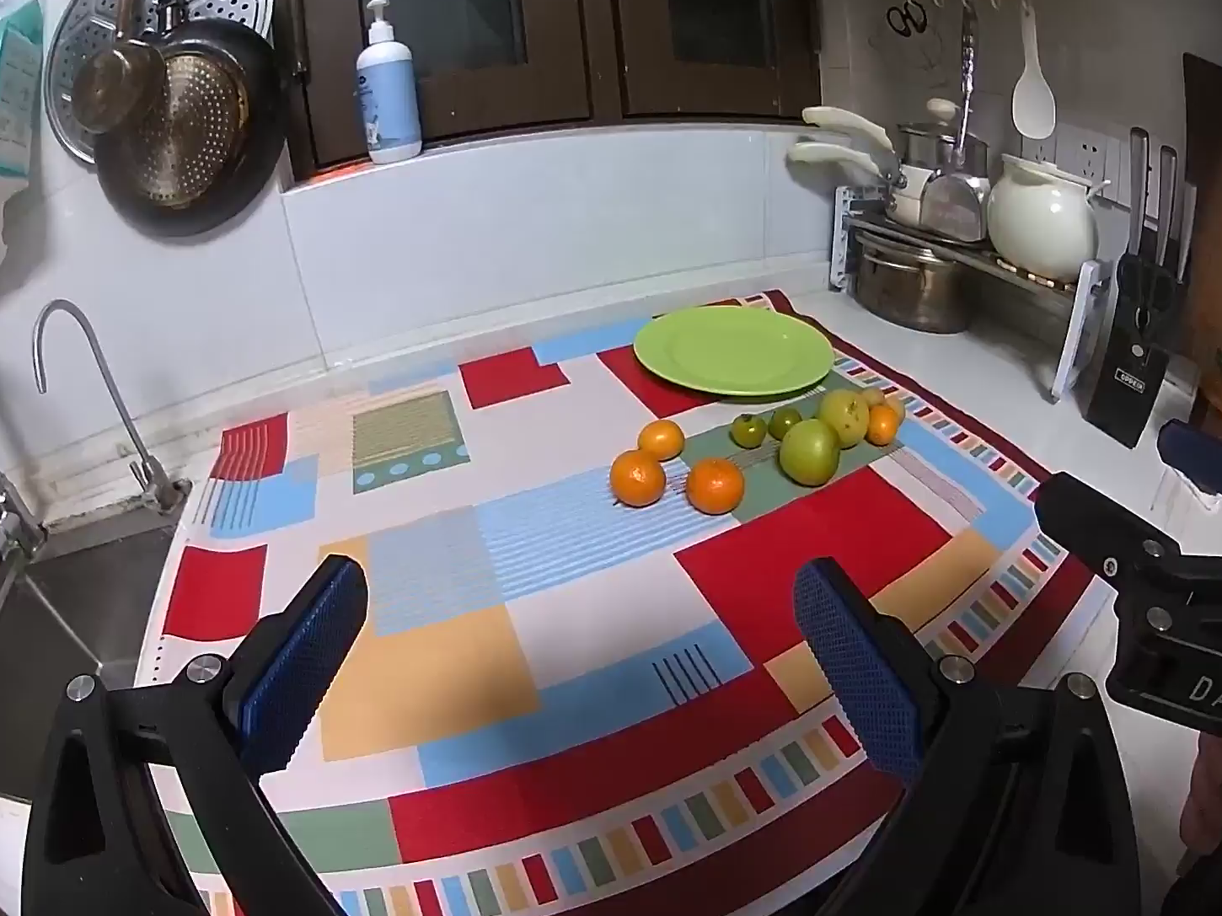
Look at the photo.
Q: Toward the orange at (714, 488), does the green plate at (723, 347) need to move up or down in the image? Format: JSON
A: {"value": "down"}
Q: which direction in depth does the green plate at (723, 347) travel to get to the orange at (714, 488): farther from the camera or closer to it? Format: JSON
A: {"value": "closer"}
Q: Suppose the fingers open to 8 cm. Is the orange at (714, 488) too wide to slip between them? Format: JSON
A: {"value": false}
